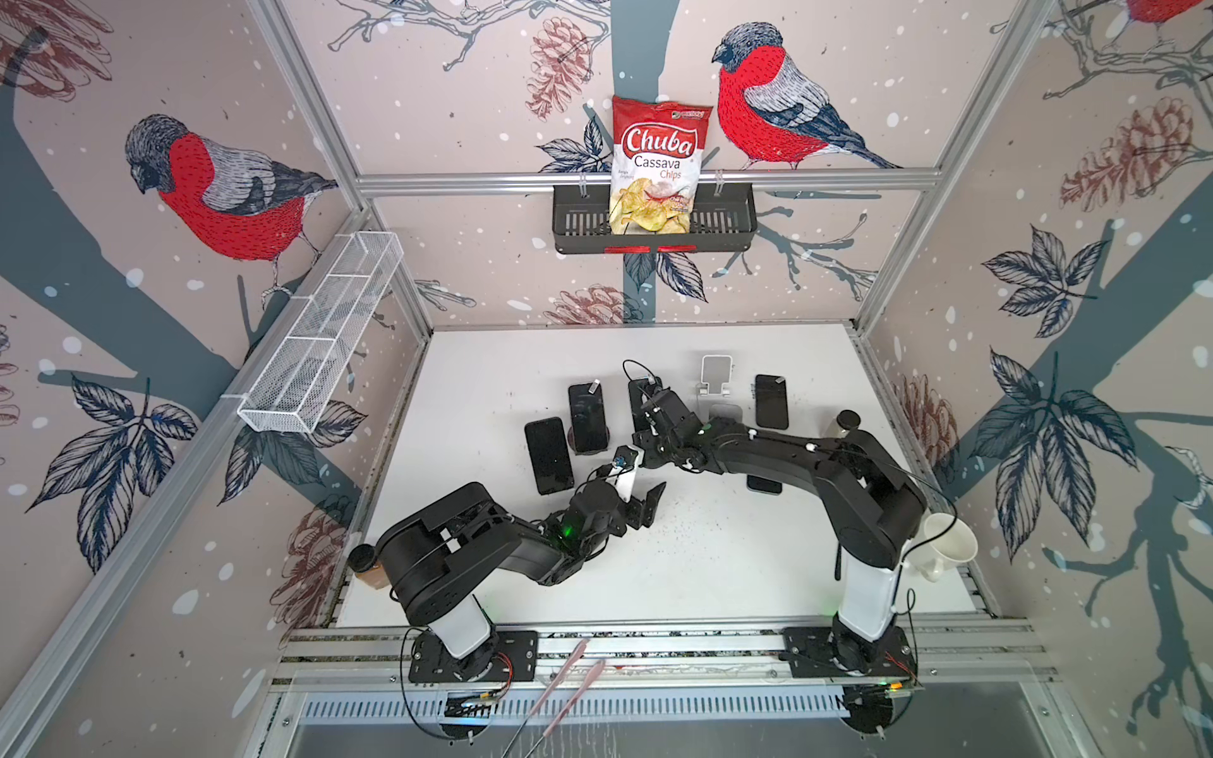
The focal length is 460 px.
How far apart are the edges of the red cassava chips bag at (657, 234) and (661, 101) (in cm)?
23.4
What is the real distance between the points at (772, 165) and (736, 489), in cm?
67.7
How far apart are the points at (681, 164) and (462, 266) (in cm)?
57.2
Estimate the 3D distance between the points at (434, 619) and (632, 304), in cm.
90.4
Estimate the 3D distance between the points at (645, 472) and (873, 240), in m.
0.76
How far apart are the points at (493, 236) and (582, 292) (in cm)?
26.5
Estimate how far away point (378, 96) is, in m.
0.85
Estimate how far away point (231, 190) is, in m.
0.68
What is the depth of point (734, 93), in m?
0.86
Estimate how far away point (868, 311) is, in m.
1.22
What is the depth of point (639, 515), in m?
0.78
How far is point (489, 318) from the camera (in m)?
1.25
